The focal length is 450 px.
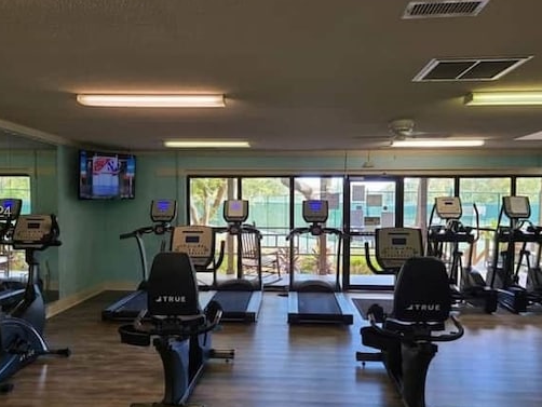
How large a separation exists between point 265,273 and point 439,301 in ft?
17.2

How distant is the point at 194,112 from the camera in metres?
4.61

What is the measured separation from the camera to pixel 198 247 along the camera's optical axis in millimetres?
5249

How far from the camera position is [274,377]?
4.08 metres

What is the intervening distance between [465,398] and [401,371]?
0.54 meters

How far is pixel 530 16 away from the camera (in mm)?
2207

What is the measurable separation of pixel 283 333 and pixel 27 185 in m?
3.81

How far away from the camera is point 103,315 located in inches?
236

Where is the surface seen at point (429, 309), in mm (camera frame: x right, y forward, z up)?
(1165, 3306, -781)

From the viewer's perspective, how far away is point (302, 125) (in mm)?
5438

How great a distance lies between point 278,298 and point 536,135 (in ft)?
14.7

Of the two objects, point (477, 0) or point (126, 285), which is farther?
point (126, 285)

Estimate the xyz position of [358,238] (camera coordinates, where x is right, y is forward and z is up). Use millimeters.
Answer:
(1598, 8164, -630)

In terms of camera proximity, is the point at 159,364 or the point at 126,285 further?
the point at 126,285

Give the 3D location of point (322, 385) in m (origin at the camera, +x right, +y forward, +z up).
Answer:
(0.45, 3.90, -1.60)

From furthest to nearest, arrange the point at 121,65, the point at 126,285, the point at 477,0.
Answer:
the point at 126,285
the point at 121,65
the point at 477,0

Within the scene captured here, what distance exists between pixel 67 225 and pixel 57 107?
296 cm

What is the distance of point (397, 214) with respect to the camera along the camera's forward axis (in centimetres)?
812

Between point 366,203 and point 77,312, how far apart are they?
513 cm

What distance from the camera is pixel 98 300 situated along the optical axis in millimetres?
7229

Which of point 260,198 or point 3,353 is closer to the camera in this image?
point 3,353

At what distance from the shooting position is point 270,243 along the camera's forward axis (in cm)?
831

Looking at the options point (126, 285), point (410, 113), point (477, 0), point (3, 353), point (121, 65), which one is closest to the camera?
point (477, 0)
